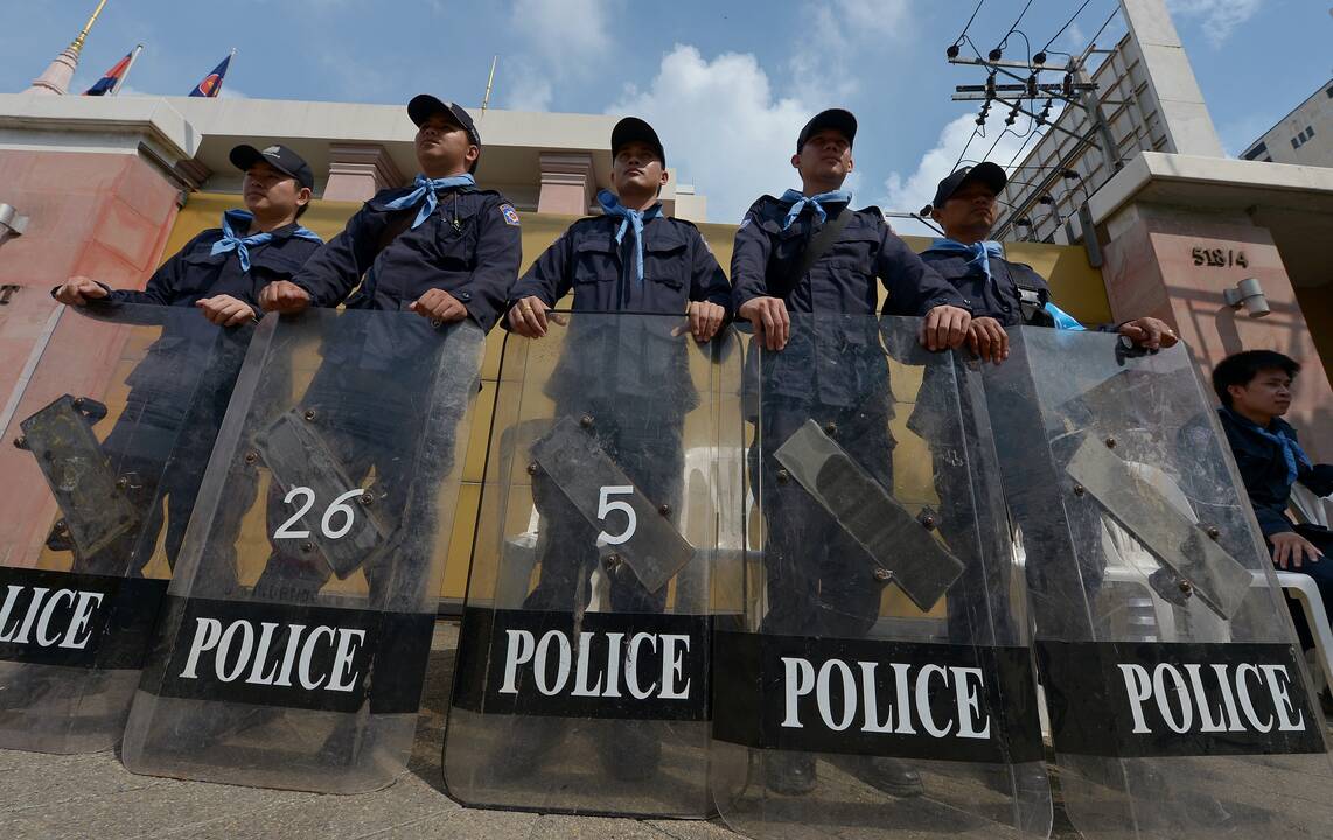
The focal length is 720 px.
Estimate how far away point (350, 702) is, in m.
1.222
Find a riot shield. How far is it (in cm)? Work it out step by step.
Position in the image: (600, 569)
Endpoints: (564, 810), (636, 317)
Size in the image = sqrt((636 - 564)**2 + (810 - 317)**2) = 498 px
Physical size ~ 89.7 cm
Distance = focal length * physical size / size in the image = 720 * 89.7 / 498 = 129.7 cm
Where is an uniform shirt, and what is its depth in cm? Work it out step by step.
Position in the image: (831, 300)
Endpoints: (763, 196), (887, 397)
Size in the image = sqrt((887 - 763)**2 + (397 - 196)**2) = 236 px
Physical size ~ 56.8 cm
Distance = focal length * physical size / size in the image = 720 * 56.8 / 236 = 173.3 cm
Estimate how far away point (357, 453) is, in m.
1.406
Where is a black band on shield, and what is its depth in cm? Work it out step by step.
Position in the image: (876, 699)
Endpoints: (716, 686), (1035, 709)
Size in the image = sqrt((1035 - 716)**2 + (709 - 686)**2) = 320 px
Physical size ~ 52.7 cm
Distance = focal length * physical size / size in the image = 720 * 52.7 / 320 = 118.6 cm
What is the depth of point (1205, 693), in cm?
122.2
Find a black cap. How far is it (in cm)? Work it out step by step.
Position in the image: (274, 160)
Endpoints: (232, 149), (313, 174)
Size in the image = sqrt((313 - 232)**2 + (174 - 149)**2) = 85 px
Physical size ~ 24.3 cm
Distance = focal length * physical size / size in the image = 720 * 24.3 / 85 = 205.8 cm
